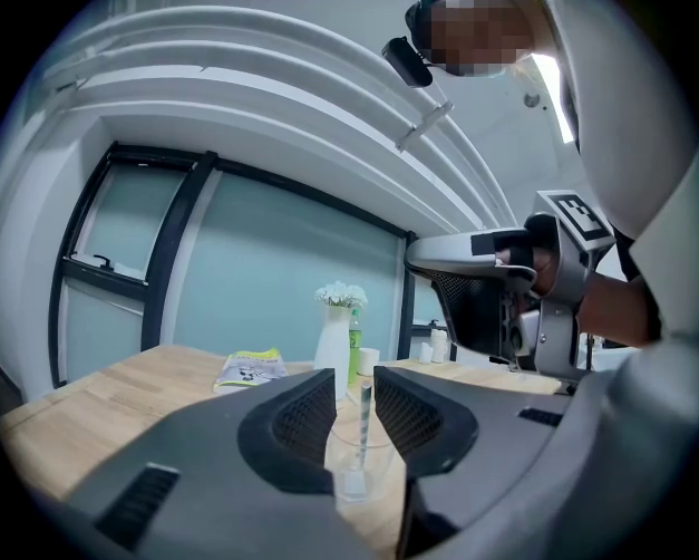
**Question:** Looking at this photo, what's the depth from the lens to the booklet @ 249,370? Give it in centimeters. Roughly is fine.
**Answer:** It's 37 cm away.

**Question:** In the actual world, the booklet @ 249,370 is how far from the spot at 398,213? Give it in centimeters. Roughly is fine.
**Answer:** Straight line: 134 cm.

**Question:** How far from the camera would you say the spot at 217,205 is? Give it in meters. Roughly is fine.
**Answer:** 0.81 m from the camera.

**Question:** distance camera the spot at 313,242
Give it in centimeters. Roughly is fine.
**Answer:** I'd estimate 110 cm.

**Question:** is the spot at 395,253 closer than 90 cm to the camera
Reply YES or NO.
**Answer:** NO

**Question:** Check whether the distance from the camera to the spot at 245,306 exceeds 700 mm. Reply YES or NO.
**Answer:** YES

